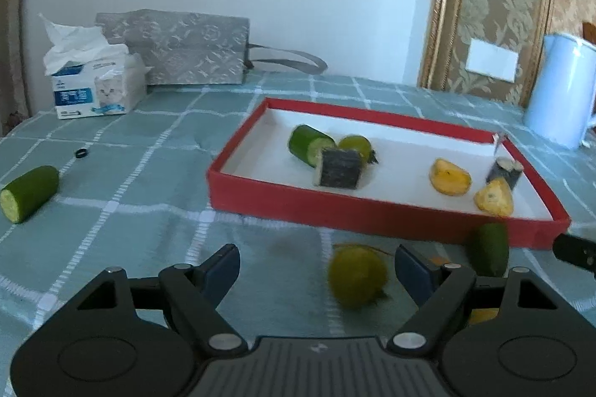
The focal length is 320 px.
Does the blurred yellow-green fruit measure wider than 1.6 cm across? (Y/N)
Y
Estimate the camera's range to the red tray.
22.0 cm
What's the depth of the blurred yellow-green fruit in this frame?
16.3 cm
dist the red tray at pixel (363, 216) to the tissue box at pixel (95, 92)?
38.8 cm
